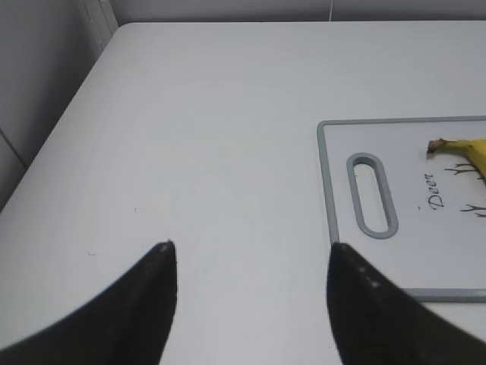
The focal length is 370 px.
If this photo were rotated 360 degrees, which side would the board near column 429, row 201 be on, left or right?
right

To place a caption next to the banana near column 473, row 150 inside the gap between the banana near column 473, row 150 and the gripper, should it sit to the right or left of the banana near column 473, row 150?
left

